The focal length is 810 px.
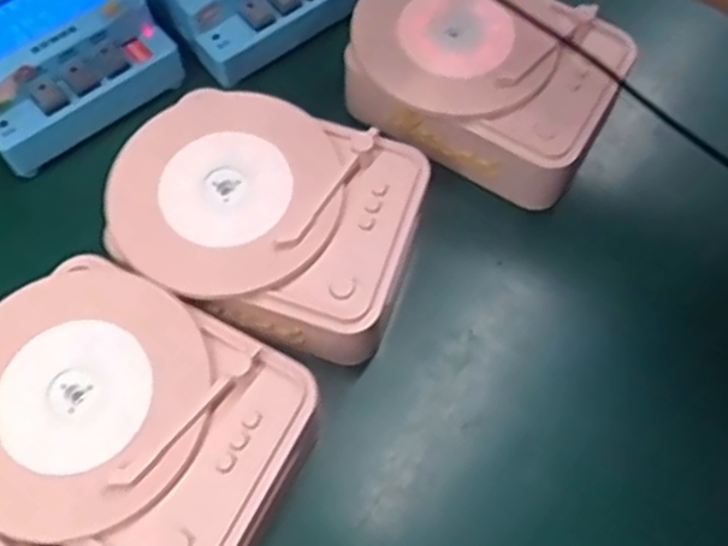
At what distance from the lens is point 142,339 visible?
1.072ft

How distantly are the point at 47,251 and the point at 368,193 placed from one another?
230 millimetres

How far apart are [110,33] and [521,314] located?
0.25 meters

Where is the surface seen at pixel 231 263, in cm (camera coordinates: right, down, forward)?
(-5.5, -0.4, 33.8)

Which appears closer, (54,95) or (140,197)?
(140,197)

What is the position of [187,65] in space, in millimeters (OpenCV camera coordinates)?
(-98, -115, 434)

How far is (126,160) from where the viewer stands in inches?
13.98

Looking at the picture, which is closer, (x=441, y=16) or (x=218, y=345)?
(x=218, y=345)

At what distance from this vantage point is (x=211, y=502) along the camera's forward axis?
30.7 cm

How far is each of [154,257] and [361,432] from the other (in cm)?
11.7

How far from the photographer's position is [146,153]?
35.8cm

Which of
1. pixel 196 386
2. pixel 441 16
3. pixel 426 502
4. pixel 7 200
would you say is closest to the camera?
pixel 196 386

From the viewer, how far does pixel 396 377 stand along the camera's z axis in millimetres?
373

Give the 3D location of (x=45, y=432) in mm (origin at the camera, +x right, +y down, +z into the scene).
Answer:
(-119, 58, 309)

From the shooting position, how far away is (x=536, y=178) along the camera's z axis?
15.05 inches

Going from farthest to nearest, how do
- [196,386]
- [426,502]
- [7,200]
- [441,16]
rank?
[7,200] > [441,16] > [426,502] > [196,386]

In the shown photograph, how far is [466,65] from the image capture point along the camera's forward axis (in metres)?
0.38

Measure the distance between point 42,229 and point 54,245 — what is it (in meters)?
0.01

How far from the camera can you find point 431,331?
38.3 centimetres

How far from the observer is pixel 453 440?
0.36 m

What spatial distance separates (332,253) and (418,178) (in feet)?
0.18

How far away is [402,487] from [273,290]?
0.10m

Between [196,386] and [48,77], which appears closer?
[196,386]
